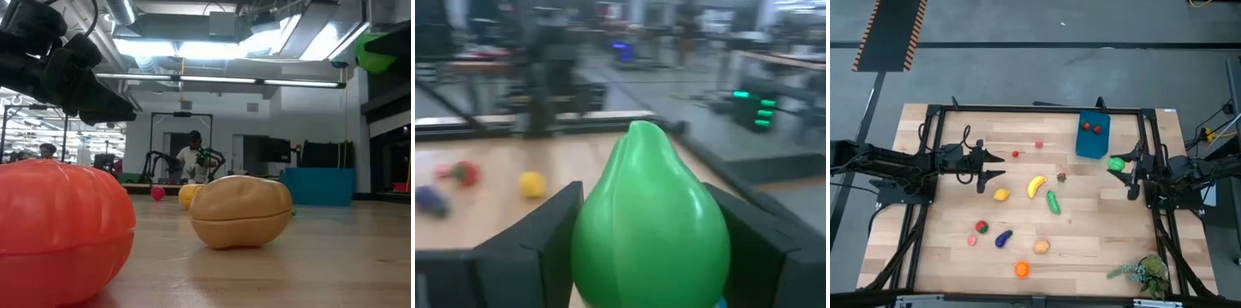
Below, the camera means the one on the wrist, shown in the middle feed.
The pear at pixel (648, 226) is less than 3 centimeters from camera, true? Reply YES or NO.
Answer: NO
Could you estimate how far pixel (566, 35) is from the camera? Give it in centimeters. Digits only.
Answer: 49.6
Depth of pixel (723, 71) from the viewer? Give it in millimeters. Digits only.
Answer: 3908
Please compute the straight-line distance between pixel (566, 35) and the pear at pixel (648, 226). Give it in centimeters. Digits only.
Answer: 49.6
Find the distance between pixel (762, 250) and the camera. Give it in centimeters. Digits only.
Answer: 6.5
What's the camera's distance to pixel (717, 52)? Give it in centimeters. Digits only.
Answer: 390.0
